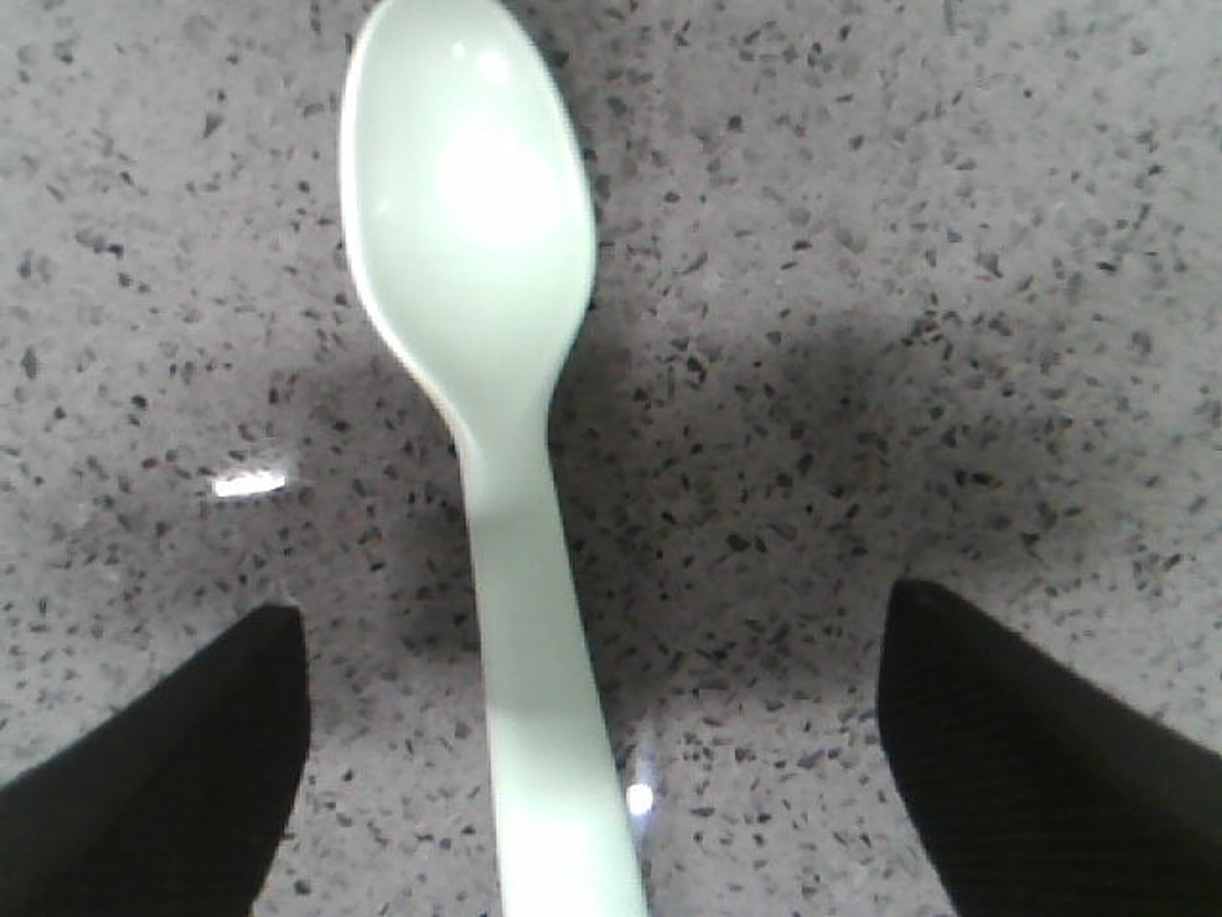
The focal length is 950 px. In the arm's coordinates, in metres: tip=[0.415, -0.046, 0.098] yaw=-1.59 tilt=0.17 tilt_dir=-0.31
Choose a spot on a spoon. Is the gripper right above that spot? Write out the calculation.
Spoon: at (464, 195)
Where the gripper would land: (581, 586)
Gap right in the picture ~ -0.017 m
Gap up in the picture ~ 0.057 m
Picture right, in the arm's axes = (cos(yaw), sin(yaw)) = (cos(-1.59), sin(-1.59)) = (-0.019, -1.000)
Picture up, in the arm's axes = (-sin(yaw), cos(yaw)) = (1.000, -0.019)
Move = gap right * picture right + gap up * picture up = -0.017 * (-0.019, -1.000) + 0.057 * (1.000, -0.019) = (0.057, 0.016) m
Target = tip + move = (0.415, -0.046) + (0.057, 0.016) = (0.472, -0.030) m
Distance to move = sqrt(0.057**2 + 0.016**2) = 0.059 m
Lined up (within 0.02 m)? 0.059 >= 0.02, so no
